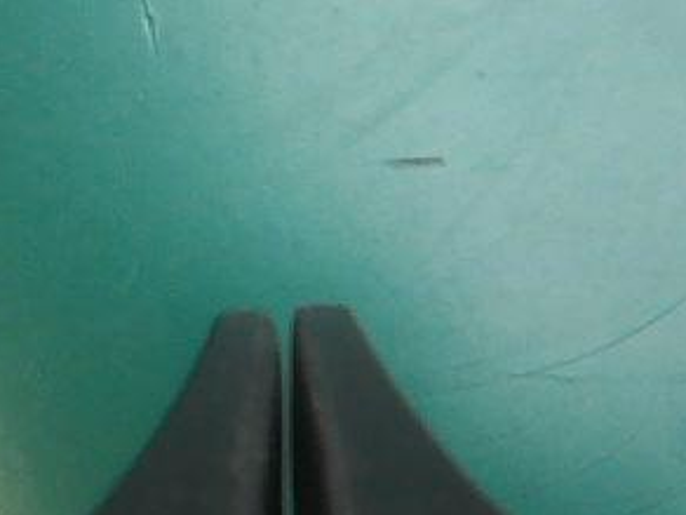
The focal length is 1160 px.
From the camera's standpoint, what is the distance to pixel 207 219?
0.618 feet

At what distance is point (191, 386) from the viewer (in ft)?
0.330

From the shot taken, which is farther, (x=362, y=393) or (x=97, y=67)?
(x=97, y=67)

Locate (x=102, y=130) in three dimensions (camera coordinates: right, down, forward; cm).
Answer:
(-4.0, -2.1, 18.9)

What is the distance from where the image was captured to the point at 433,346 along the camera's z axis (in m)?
0.188

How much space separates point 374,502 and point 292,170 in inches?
4.30

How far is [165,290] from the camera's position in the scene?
0.617 ft

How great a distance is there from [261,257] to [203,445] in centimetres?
9.8

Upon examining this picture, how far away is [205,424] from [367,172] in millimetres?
99

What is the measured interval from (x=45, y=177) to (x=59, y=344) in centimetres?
2.7

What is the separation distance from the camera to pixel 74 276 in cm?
18.8

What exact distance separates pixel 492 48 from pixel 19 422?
0.317 feet

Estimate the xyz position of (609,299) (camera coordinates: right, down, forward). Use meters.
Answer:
(0.042, 0.006, 0.189)

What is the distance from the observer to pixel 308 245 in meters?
0.188

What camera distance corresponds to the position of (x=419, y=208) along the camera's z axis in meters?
0.189

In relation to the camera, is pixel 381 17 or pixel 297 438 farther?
pixel 381 17

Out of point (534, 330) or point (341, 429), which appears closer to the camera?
point (341, 429)

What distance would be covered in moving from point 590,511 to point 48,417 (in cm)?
8.5

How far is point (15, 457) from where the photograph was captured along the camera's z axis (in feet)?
0.613

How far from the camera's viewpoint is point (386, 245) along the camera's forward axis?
188mm

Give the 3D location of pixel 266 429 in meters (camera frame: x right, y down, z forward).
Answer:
(-0.006, 0.013, 0.095)
